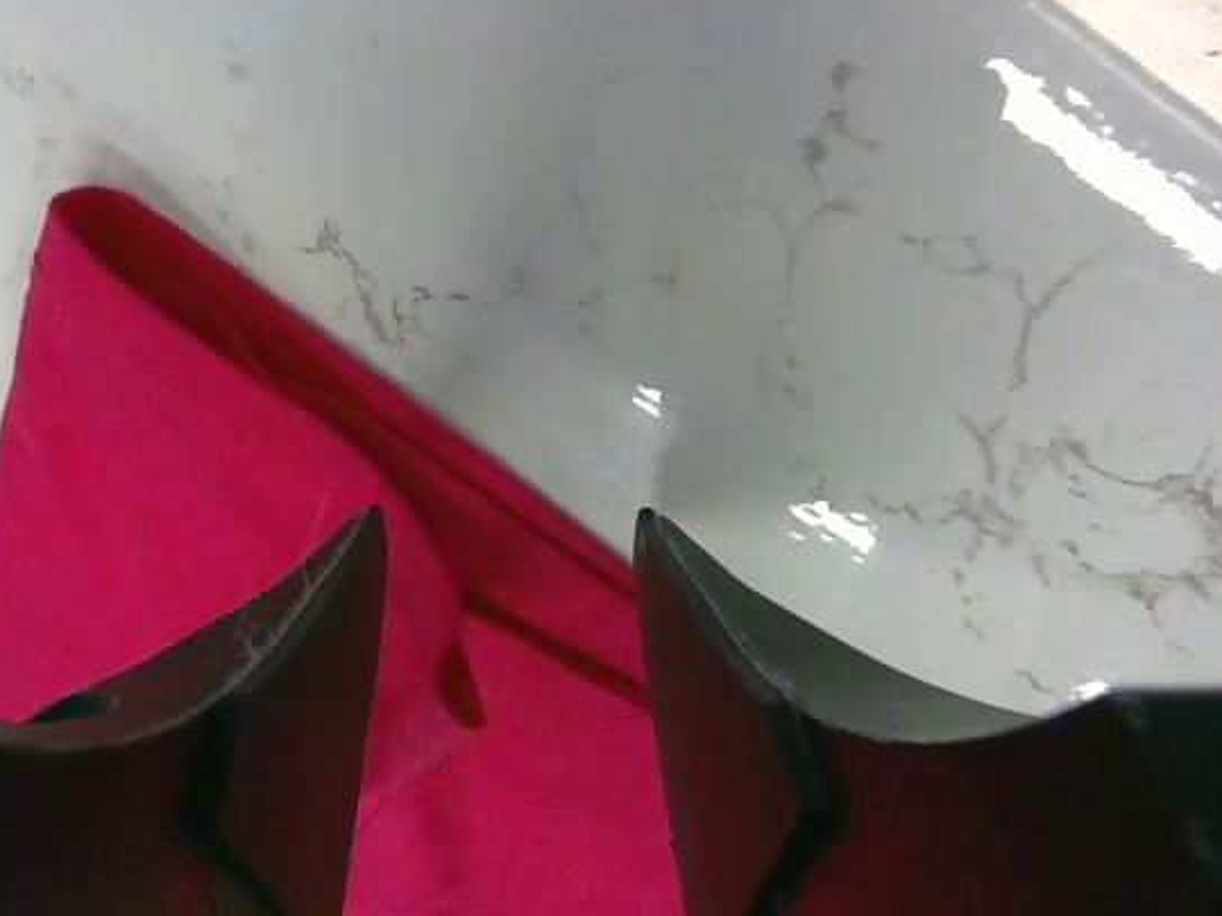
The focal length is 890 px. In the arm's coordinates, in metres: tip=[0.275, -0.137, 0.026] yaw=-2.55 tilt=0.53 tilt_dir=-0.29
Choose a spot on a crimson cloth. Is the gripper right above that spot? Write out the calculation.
Crimson cloth: pixel (193, 434)
Going straight down, the gripper lands at: (538, 490)
Offset right in the picture ≈ -0.070 m
Offset up in the picture ≈ 0.003 m
Picture right, in the arm's axes = (cos(yaw), sin(yaw)) = (cos(-2.55), sin(-2.55)) = (-0.830, -0.558)
Picture up, in the arm's axes = (-sin(yaw), cos(yaw)) = (0.558, -0.830)
Move = offset right · picture right + offset up · picture up = -0.070 · (-0.830, -0.558) + 0.003 · (0.558, -0.830) = (0.060, 0.037) m
New position = tip + move = (0.275, -0.137) + (0.060, 0.037) = (0.335, -0.100) m
Length of the move = √(0.060² + 0.037²) = 0.070 m
Lined up (within 0.02 m)? 0.070 ≥ 0.02, so no
